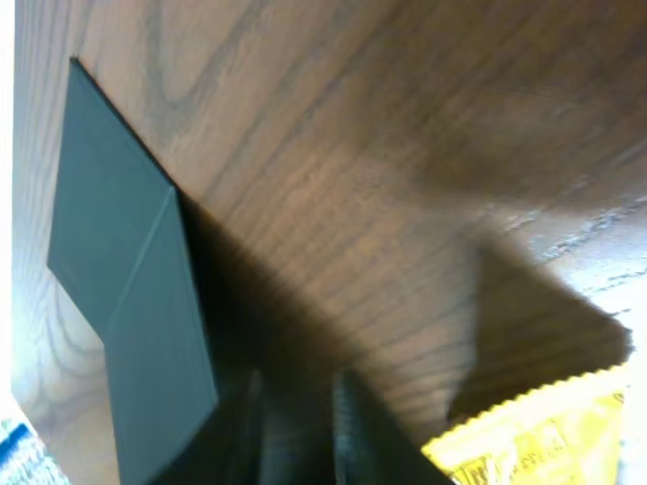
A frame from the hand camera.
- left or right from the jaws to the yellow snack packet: Right
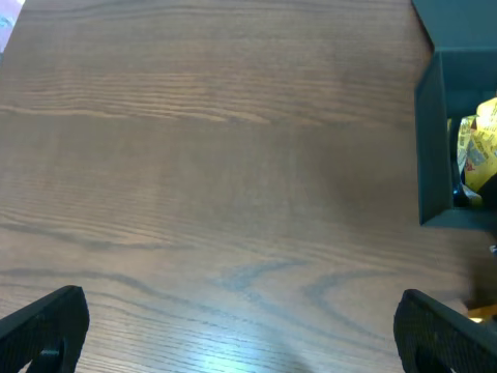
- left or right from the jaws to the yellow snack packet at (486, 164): Right
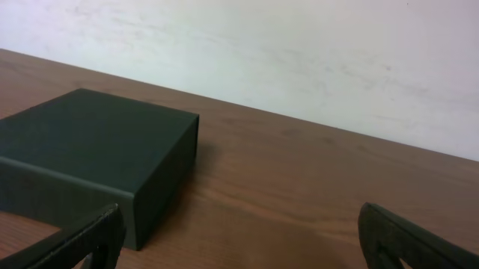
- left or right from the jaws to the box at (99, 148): Left
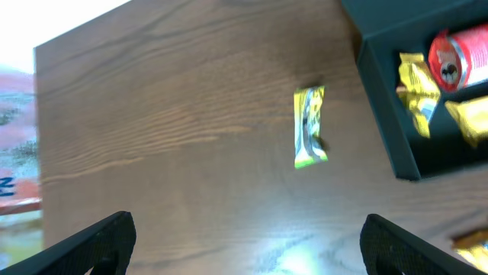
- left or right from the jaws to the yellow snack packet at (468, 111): Right
